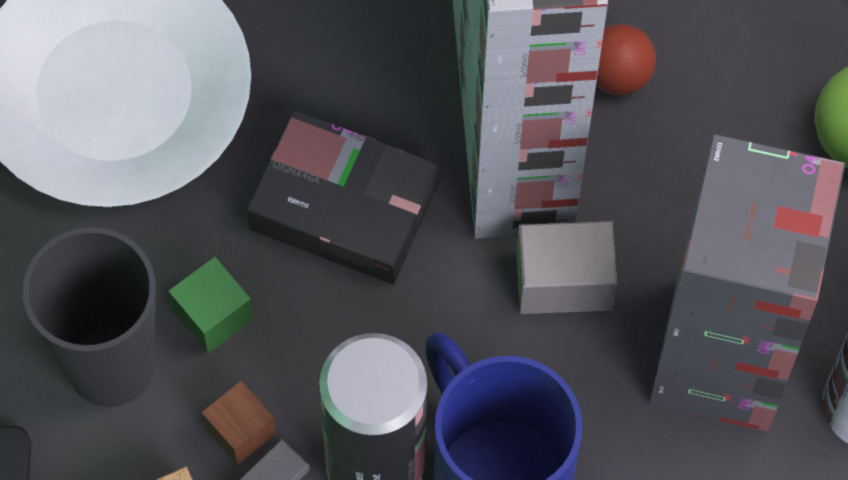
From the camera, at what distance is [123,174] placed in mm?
1565

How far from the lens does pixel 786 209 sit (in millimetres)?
1357

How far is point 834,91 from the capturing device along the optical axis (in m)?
1.54

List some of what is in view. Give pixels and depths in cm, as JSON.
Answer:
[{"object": "block", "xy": [566, 267], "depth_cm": 151.1}]

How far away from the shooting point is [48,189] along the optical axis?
155.1 centimetres

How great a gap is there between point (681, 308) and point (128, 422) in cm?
32.1

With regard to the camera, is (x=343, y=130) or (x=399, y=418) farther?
(x=343, y=130)

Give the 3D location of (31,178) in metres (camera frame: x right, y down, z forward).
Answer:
(-0.216, -0.034, 1.554)

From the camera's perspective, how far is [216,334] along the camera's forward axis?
4.989ft

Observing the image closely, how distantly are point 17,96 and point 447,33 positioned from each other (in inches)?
9.68

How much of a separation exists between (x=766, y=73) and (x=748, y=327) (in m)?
0.26

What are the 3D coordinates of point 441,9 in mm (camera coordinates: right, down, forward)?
(10, -132, 1616)

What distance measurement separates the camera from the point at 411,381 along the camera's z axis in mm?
1388

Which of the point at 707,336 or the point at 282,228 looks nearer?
the point at 707,336

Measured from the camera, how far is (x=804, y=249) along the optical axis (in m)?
1.35

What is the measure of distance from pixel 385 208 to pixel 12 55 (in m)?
0.23

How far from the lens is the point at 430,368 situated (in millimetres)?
1492
